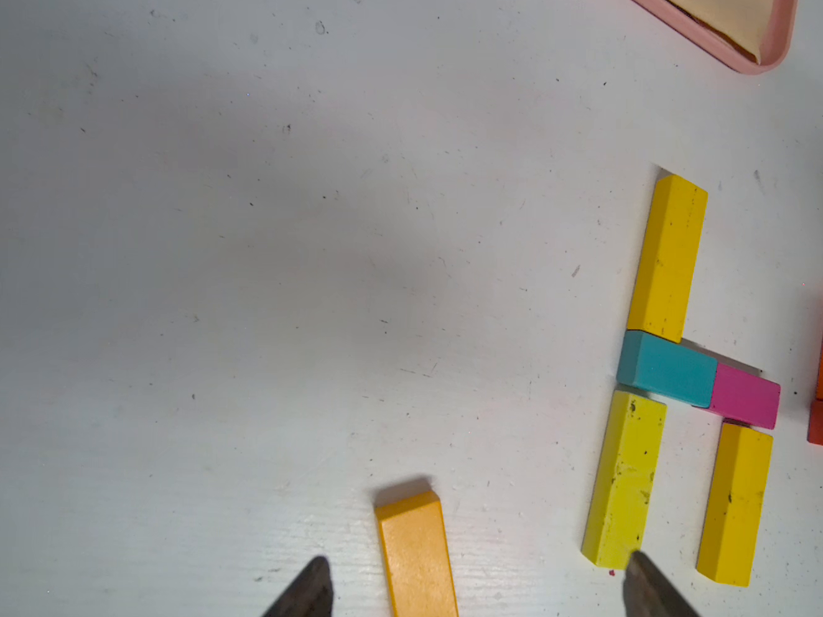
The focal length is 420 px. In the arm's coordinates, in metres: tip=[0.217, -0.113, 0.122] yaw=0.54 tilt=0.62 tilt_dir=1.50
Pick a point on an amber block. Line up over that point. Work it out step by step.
Amber block: pixel (417, 573)
Spot straight below the gripper: (386, 457)
Error right in the picture ≈ 0.011 m
Error up in the picture ≈ -0.046 m
Picture right, in the arm's axes = (cos(yaw), sin(yaw)) = (cos(0.54), sin(0.54)) = (0.858, 0.514)
Picture up, in the arm's axes = (-sin(yaw), cos(yaw)) = (-0.514, 0.858)
Move = error right × picture right + error up × picture up = 0.011 × (0.858, 0.514) + (-0.046) × (-0.514, 0.858) = (0.033, -0.034) m
Target = tip + move = (0.217, -0.113) + (0.033, -0.034) = (0.250, -0.147) m
Distance to move = √(0.033² + (-0.034)²) = 0.047 m
Lined up to begin with (within 0.02 m)? 0.047 ≥ 0.02, so no
